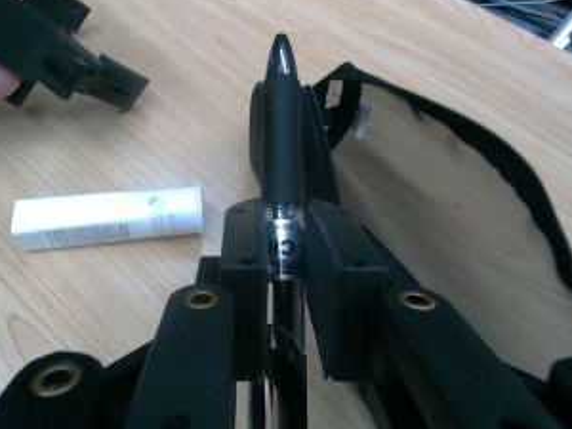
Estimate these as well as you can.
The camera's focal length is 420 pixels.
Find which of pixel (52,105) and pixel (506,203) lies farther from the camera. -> pixel (52,105)
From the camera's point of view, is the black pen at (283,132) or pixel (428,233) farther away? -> pixel (428,233)
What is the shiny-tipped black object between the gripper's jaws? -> A pen.
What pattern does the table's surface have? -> It has a light wood grain pattern.
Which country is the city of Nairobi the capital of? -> Nairobi is the capital of Kenya.
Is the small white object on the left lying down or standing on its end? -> It is lying down on its side.
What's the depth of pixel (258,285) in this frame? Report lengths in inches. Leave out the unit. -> 3.1
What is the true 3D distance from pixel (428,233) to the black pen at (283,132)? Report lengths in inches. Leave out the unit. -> 5.9
